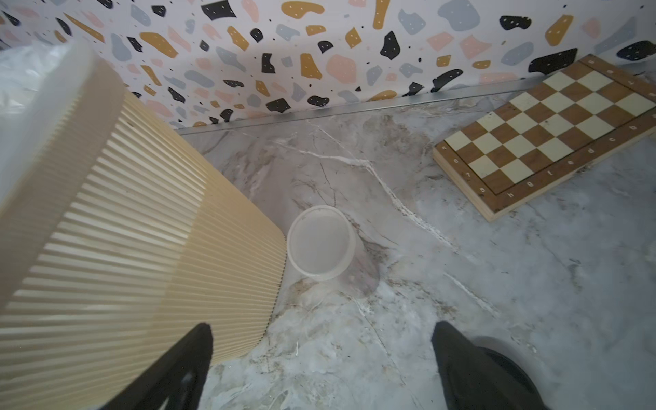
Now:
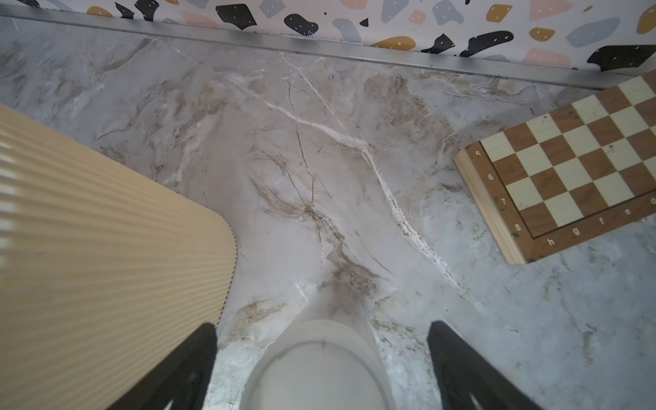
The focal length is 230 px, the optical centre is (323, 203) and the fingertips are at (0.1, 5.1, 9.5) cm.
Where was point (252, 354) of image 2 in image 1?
[302, 316]
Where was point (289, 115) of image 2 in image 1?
[315, 155]
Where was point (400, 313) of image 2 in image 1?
[408, 272]
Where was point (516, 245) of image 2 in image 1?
[483, 202]
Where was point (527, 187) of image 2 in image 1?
[485, 161]
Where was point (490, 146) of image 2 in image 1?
[452, 141]
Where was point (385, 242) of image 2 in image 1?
[389, 223]
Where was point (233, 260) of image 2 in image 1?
[284, 252]
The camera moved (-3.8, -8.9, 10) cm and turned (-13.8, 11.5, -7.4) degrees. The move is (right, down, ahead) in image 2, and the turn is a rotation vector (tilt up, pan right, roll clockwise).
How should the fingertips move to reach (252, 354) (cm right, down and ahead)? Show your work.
Same point in image 1: (302, 316)
Lens distortion: small
With the camera's turn undone = (302, 316) rotated by (13.8, -11.5, 7.4) degrees = (247, 250)
Disparity in y = 250 − 354 = -104 px
Pixels from centre = 250 − 203 = 47 px
Depth = (focal length × move down − pixels from centre × move ahead) ÷ disparity = (230 × (-8.9) − 47 × 10) ÷ (-104) = (-2047 − 470) ÷ (-104) = -2517 ÷ (-104) = 24.2 cm
Right of the camera ≈ -7.4 cm
Down from the camera ≈ 14.8 cm
From the fingertips = (right, down, depth) − fingertips = (-7.4, 14.8, 24.2) − (0.1, 5.1, 9.5) = (-7.5, 9.7, 14.7) cm
Between the fingers? no
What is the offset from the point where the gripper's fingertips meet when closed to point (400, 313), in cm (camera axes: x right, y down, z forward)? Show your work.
Same point in image 1: (408, 272)
Lens distortion: small
With the camera's turn undone = (408, 272) rotated by (13.8, -11.5, 7.4) degrees = (351, 219)
Disparity in y = 219 − 313 = -94 px
Pixels from centre = 219 − 203 = 16 px
Depth = (focal length × move down − pixels from centre × move ahead) ÷ disparity = (230 × (-8.9) − 16 × 10) ÷ (-94) = (-2047 − 160) ÷ (-94) = -2207 ÷ (-94) = 23.5 cm
Right of the camera ≈ 7.9 cm
Down from the camera ≈ 10.5 cm
From the fingertips = (right, down, depth) − fingertips = (7.9, 10.5, 23.5) − (0.1, 5.1, 9.5) = (7.8, 5.4, 14.0) cm
Between the fingers? no
